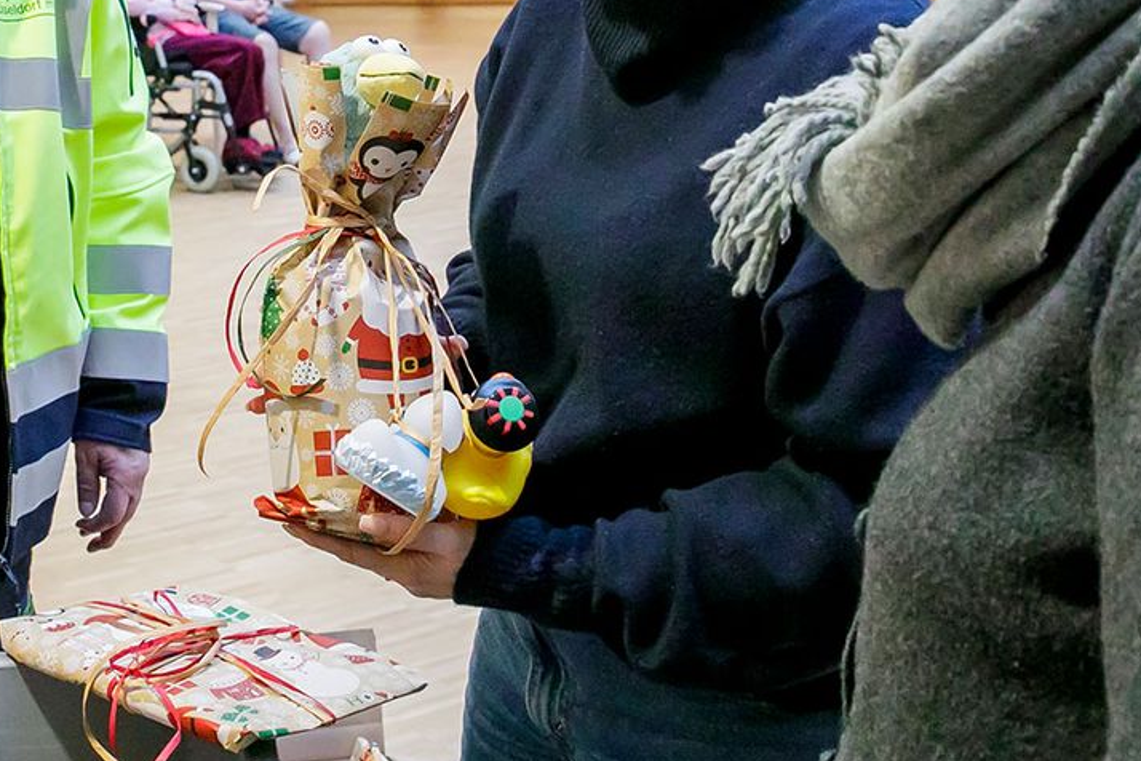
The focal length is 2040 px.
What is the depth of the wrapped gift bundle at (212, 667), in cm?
172.2
